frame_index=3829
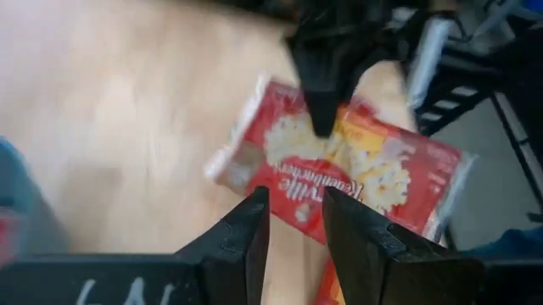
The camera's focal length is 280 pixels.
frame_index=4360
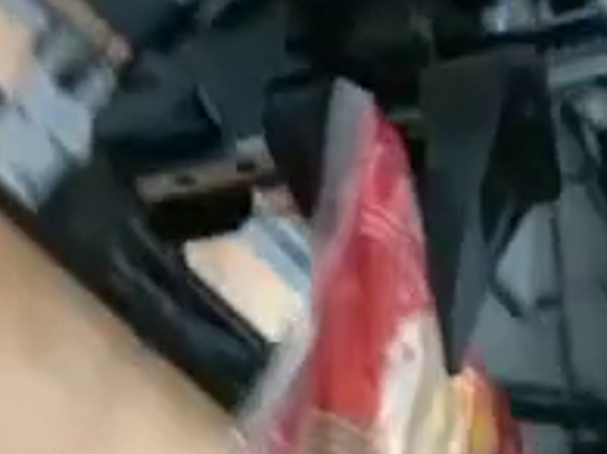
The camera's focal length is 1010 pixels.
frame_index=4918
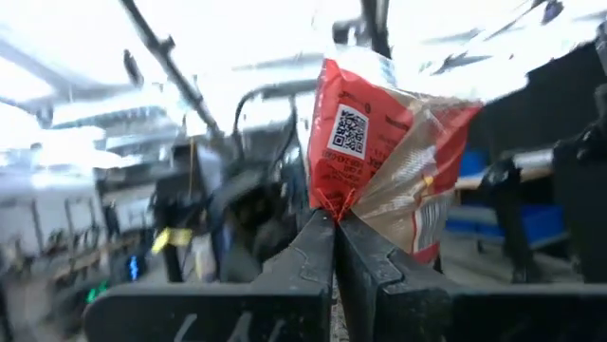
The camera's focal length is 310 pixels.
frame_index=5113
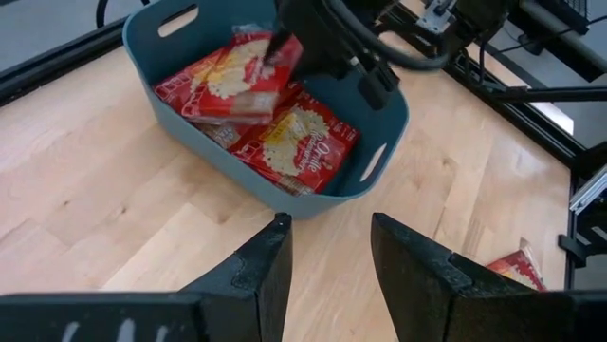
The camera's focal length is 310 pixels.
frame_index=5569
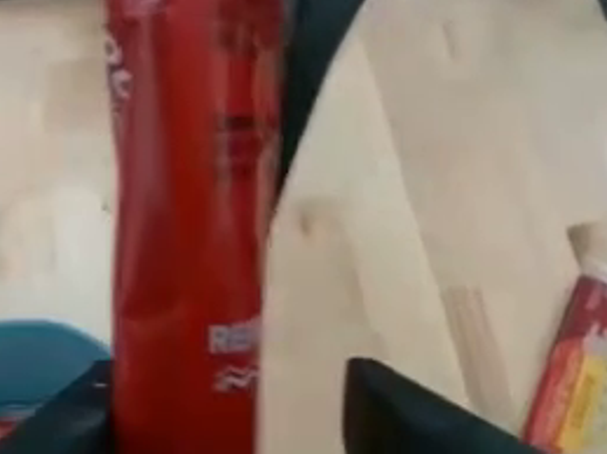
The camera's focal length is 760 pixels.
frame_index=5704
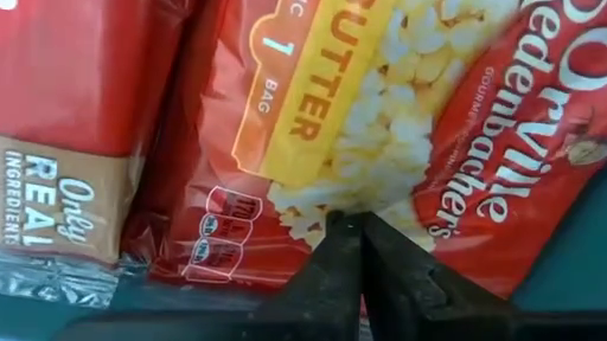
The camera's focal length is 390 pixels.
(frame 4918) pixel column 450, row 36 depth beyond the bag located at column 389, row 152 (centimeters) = 362.2
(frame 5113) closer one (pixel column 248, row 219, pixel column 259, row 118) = pixel column 259, row 118
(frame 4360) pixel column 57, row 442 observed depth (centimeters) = 55.8
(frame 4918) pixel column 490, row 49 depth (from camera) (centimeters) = 356.5
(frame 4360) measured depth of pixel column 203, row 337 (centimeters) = 68.2
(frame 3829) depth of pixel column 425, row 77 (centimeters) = 42.8
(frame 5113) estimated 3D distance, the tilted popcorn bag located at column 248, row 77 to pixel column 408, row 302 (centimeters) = 29.1
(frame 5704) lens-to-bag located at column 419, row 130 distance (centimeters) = 8.5
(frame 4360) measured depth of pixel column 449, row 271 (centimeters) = 24.1
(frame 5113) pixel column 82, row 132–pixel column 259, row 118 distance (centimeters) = 19.9
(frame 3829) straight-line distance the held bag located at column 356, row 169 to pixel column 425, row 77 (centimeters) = 32.0
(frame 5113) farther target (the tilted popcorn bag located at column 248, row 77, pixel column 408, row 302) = tilted popcorn bag located at column 248, row 77
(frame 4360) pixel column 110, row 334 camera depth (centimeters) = 64.5
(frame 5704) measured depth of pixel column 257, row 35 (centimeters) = 7.4
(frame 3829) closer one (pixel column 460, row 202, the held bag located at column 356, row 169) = held bag located at column 356, row 169
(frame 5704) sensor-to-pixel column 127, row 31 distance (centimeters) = 7.2
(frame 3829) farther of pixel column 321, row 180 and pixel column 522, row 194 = pixel column 522, row 194
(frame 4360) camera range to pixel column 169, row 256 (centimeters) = 70.9
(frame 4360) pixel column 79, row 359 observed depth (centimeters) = 61.1
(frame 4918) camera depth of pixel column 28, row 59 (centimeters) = 349.7
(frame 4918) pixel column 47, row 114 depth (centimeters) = 430.9
